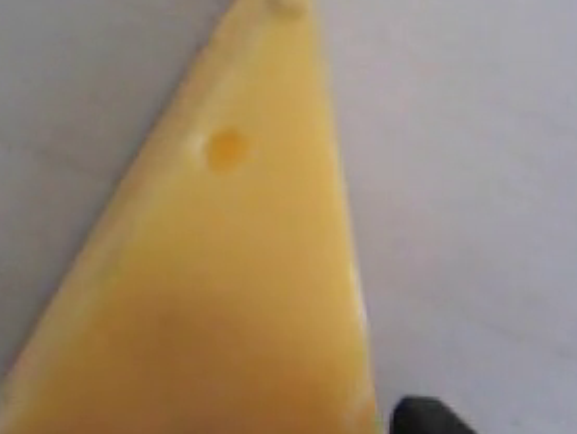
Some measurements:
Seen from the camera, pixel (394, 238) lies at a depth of 12.5 cm.
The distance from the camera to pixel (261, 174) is 10.4 cm.
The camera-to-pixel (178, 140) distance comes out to 10.6 cm.
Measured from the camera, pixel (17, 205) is 12.2 cm away.
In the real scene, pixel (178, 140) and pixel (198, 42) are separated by 1.6 cm, point to point.
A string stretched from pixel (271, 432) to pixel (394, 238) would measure 3.5 cm.
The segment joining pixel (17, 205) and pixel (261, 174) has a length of 3.5 cm.
